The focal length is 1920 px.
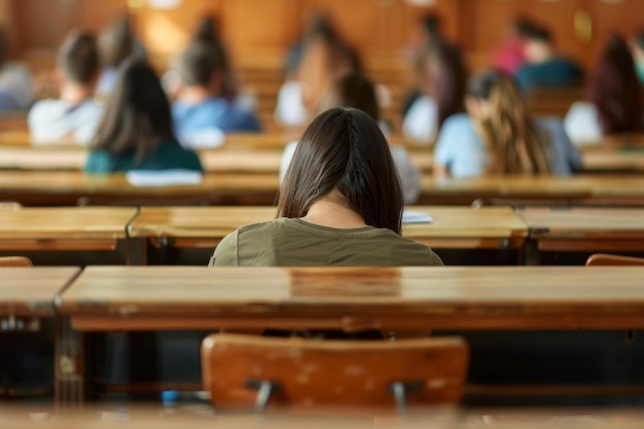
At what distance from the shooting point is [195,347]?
528cm

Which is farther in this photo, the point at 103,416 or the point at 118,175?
the point at 118,175

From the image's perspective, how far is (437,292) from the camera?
4.10 m

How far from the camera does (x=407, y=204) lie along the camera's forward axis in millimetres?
7474

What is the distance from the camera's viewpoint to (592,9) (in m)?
21.4

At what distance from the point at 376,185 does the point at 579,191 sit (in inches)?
126

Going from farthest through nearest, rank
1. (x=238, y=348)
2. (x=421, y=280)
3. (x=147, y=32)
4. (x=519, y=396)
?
1. (x=147, y=32)
2. (x=519, y=396)
3. (x=421, y=280)
4. (x=238, y=348)

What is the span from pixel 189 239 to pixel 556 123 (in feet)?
12.8

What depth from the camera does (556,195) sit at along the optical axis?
770 centimetres

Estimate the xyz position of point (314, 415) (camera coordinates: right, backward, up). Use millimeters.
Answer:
(-12, -3052, -318)

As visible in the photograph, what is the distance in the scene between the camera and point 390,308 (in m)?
3.97

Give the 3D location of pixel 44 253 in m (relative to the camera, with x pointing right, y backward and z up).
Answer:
(-0.94, -6.55, -0.13)

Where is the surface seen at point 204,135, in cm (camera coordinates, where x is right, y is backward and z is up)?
(-71, -1164, 48)

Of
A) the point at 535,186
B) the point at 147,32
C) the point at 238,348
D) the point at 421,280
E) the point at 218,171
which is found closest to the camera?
the point at 238,348

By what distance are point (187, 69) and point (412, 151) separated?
1428 millimetres

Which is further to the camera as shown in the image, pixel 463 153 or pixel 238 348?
pixel 463 153

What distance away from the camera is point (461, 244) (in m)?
5.82

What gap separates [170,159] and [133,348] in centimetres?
281

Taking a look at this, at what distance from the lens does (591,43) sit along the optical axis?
850 inches

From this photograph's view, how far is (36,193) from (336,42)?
682cm

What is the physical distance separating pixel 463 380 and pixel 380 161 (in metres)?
1.05

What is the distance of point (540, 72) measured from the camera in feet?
54.7

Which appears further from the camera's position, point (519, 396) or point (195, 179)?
point (195, 179)
